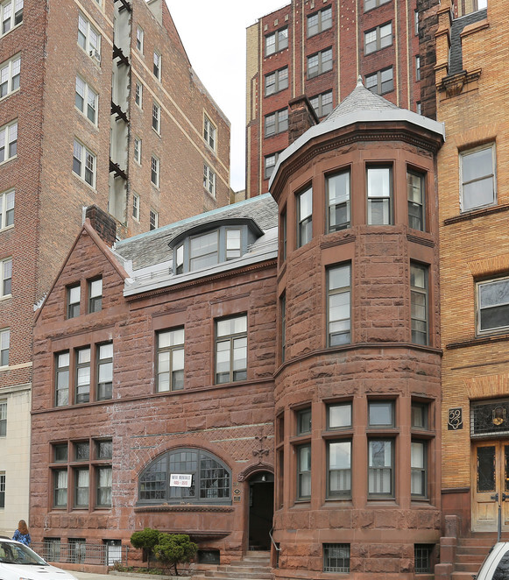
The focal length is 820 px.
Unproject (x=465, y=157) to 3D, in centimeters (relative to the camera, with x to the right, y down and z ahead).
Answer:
(559, -351, 2206)

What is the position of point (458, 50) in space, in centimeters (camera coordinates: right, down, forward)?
(579, -680, 2376)

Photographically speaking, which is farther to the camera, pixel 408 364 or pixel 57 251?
pixel 57 251

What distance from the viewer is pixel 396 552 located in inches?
735

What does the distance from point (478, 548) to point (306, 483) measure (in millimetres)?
4558

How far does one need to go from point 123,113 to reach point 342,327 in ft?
92.4

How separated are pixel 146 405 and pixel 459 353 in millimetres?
10695

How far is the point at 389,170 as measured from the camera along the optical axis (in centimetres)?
2153

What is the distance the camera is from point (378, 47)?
52160 millimetres

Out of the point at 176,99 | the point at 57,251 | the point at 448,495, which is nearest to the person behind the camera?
the point at 448,495

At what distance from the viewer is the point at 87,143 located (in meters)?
39.1

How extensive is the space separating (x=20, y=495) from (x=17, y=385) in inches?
168

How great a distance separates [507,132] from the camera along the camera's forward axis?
69.8 feet

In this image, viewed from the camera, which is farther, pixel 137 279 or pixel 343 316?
pixel 137 279

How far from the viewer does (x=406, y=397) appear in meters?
19.7

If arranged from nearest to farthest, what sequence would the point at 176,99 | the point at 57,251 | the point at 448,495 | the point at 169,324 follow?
the point at 448,495 → the point at 169,324 → the point at 57,251 → the point at 176,99

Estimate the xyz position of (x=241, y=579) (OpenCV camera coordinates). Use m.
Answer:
(-0.35, 7.70, 21.58)

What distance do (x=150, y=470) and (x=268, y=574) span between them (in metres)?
5.82

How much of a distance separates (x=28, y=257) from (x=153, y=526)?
44.3ft

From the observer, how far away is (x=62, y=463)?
2874 cm

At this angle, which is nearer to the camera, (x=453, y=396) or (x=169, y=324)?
(x=453, y=396)

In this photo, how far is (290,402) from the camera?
69.7ft

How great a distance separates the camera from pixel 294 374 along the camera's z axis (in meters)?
21.4
